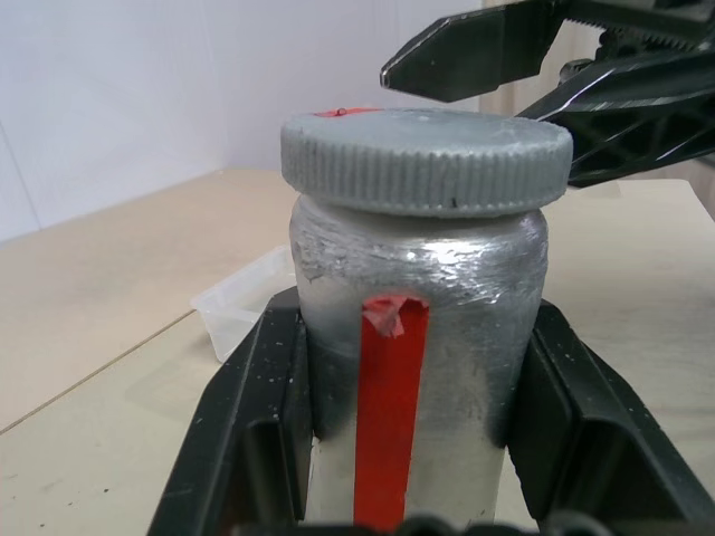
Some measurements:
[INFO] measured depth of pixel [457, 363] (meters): 0.06
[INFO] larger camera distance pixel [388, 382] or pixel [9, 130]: pixel [9, 130]
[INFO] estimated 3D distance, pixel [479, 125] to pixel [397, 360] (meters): 0.04
